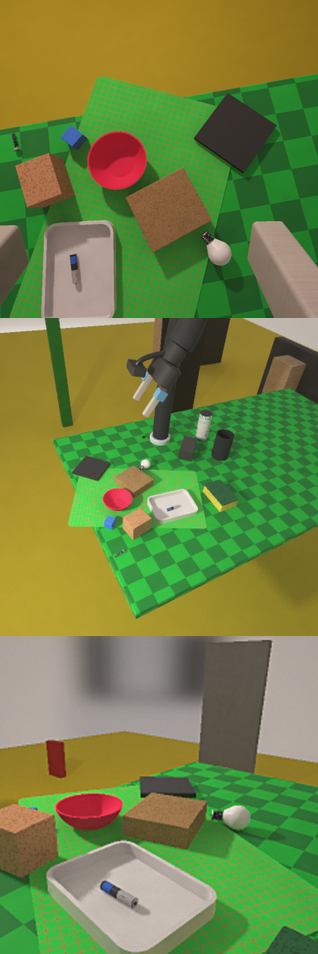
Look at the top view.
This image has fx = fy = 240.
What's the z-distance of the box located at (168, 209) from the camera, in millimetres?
Roughly 384mm.

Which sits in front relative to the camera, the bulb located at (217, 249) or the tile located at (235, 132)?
The bulb.

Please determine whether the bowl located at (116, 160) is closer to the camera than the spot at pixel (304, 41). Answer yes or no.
Yes.

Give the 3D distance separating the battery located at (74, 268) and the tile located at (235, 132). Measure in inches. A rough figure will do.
Roughly 14in.

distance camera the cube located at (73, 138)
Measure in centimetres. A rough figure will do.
Roughly 42cm.

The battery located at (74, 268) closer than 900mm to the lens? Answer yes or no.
Yes.

